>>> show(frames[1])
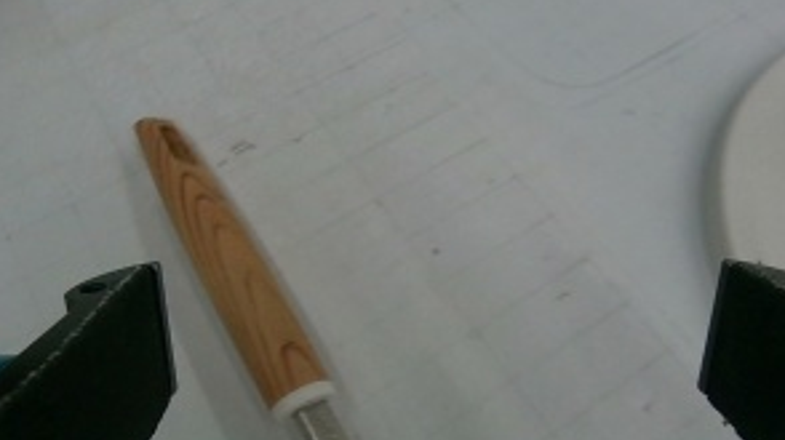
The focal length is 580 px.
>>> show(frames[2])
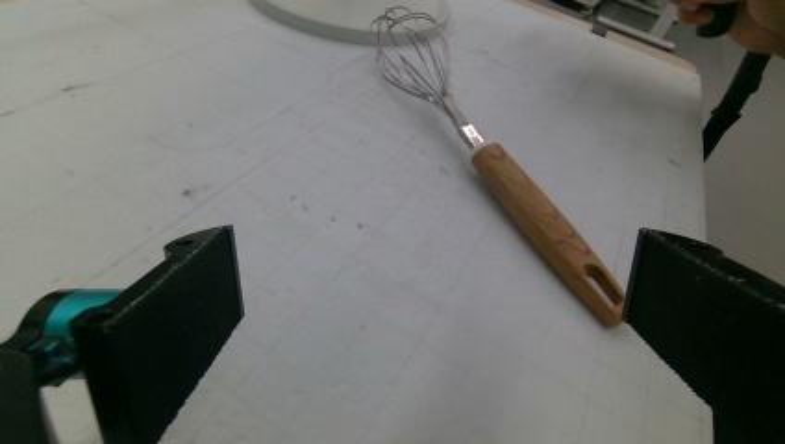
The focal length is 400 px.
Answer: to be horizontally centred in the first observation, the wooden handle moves right.
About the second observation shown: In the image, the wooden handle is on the right.
